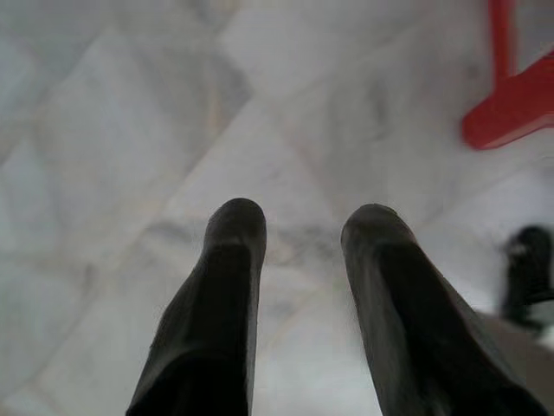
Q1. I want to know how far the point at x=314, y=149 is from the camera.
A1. Estimated at 642 millimetres.

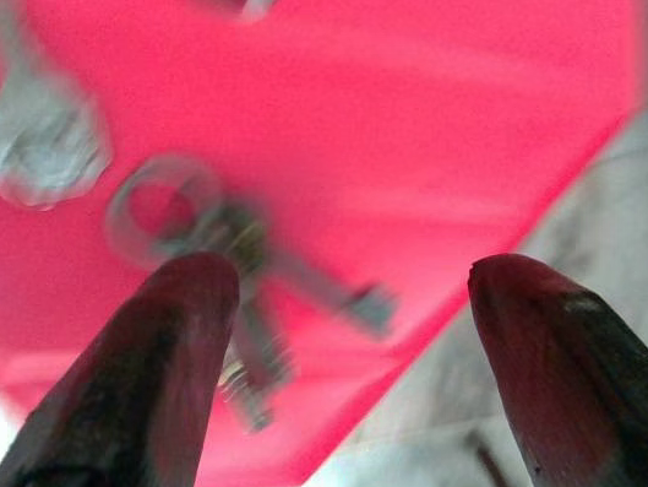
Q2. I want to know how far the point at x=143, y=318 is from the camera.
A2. Estimated at 70 millimetres.

